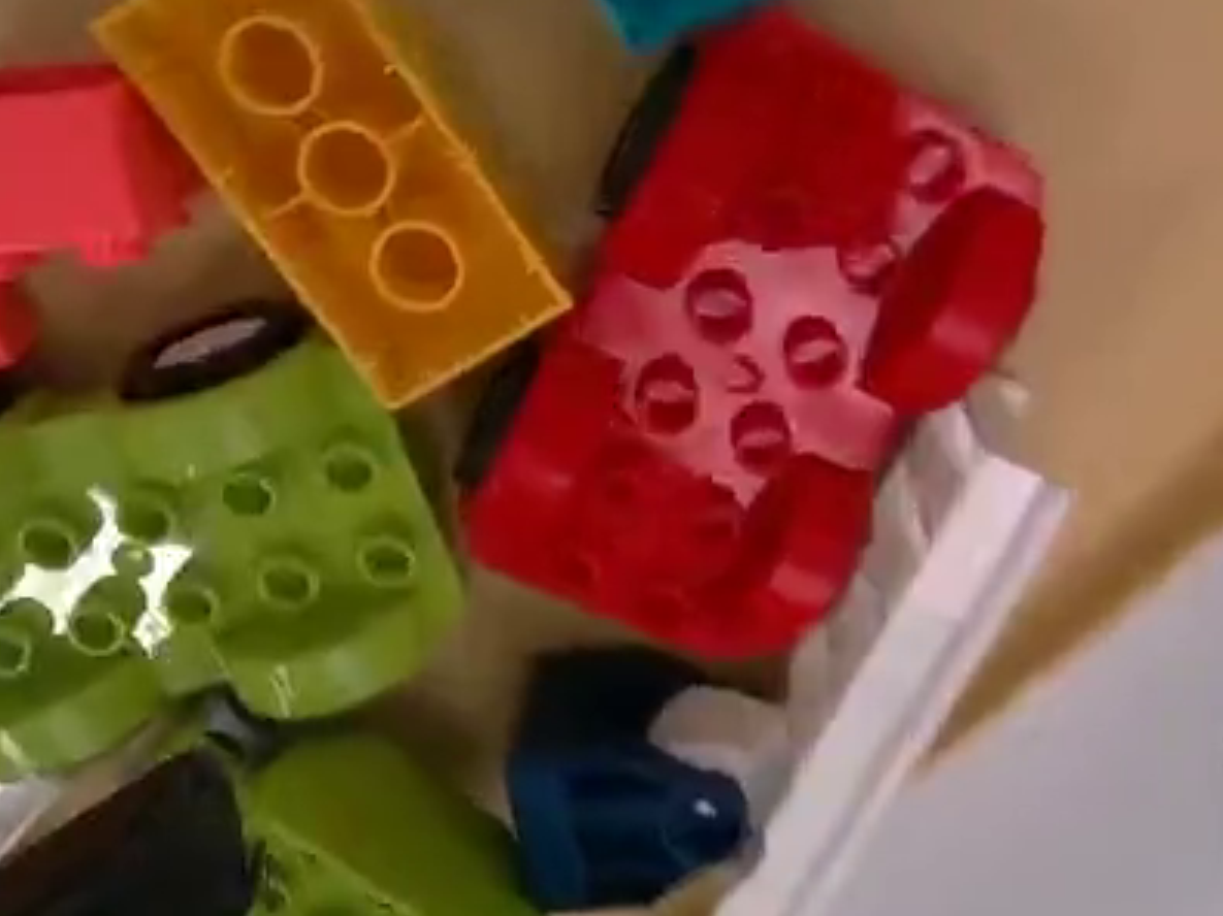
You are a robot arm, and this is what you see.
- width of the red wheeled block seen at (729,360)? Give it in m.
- 0.053 m
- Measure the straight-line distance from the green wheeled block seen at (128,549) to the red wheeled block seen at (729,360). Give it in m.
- 0.097 m
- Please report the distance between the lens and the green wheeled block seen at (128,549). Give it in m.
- 0.185 m
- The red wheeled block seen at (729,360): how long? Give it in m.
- 0.094 m
